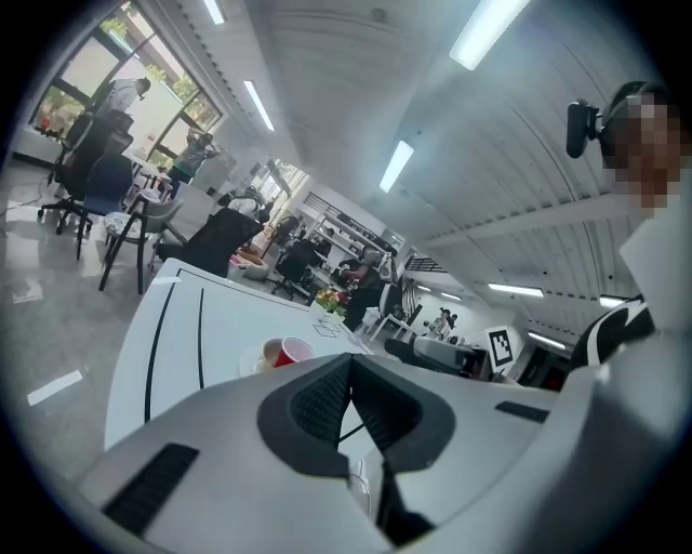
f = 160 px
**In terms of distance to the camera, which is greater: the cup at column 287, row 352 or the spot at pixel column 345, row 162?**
spot at pixel column 345, row 162

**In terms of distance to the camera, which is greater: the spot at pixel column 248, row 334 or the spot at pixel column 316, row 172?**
spot at pixel column 316, row 172

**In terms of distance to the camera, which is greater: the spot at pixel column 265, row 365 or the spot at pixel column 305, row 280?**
spot at pixel column 305, row 280

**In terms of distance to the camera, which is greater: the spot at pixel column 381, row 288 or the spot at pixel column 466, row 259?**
spot at pixel column 466, row 259

